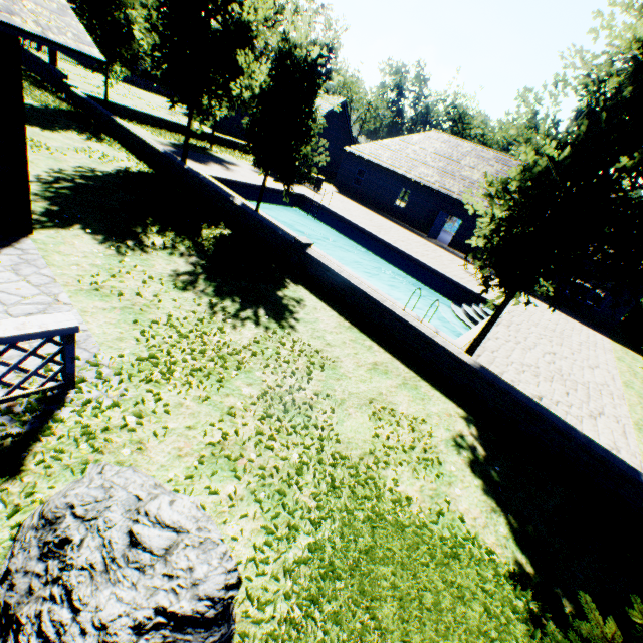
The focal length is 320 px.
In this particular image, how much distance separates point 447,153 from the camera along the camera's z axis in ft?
92.0

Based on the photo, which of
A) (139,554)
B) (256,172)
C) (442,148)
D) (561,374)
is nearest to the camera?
(139,554)

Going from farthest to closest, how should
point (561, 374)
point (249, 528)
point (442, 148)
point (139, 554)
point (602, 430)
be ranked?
point (442, 148) → point (561, 374) → point (602, 430) → point (249, 528) → point (139, 554)

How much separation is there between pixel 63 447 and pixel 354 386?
14.5 feet

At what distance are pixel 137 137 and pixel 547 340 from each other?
20.5m

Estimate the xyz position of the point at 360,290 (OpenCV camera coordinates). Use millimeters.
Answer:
(1038, -822, 8625)

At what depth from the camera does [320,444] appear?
4.75m

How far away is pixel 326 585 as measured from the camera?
10.6ft

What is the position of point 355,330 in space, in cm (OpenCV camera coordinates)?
(86, 22, 822)

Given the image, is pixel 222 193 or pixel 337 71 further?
pixel 222 193

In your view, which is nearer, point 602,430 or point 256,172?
point 602,430

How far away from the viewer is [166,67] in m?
13.1

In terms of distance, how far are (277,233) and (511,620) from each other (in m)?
9.66

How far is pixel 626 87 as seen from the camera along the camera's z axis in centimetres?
529

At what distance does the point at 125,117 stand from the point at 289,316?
22.6 metres

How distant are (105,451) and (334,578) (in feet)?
9.30

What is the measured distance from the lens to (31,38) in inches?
163

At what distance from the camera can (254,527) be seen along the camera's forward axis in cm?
351

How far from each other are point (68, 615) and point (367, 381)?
518 centimetres

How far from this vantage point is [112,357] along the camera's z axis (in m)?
4.69

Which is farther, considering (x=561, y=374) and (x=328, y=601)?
(x=561, y=374)

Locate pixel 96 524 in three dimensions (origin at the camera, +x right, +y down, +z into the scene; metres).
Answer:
(-1.84, 1.66, 2.63)

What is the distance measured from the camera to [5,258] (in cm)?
566
